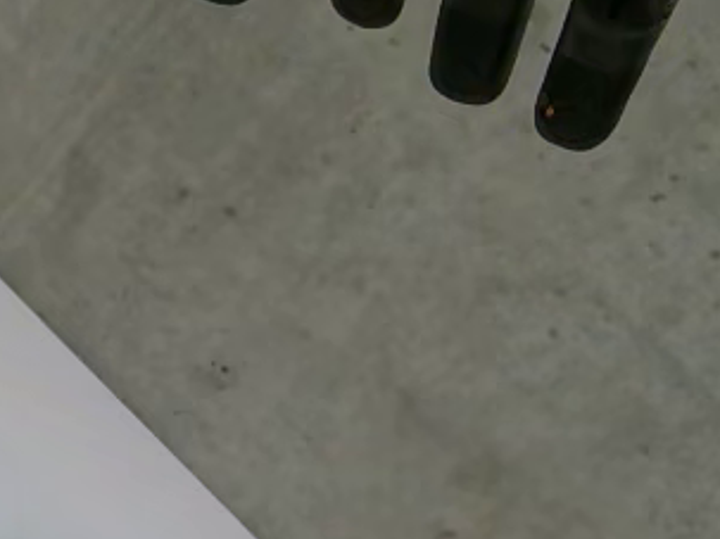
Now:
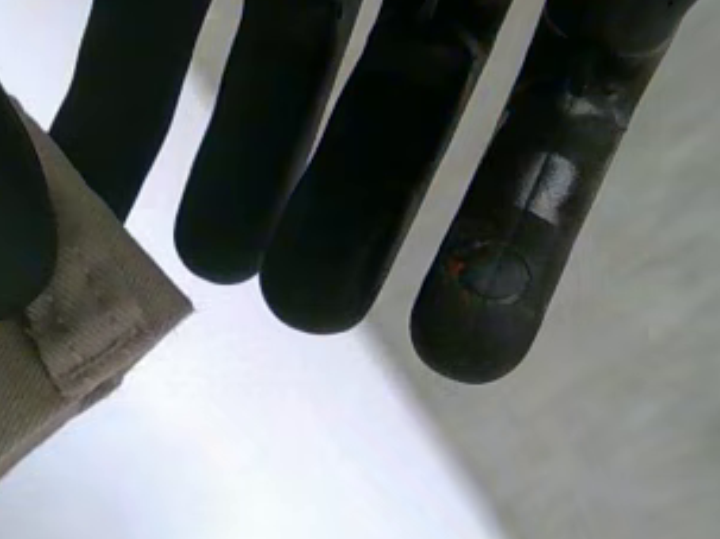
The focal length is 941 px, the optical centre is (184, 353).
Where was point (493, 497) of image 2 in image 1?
[243, 507]
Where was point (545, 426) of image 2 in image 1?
[271, 435]
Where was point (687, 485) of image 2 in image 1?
[392, 459]
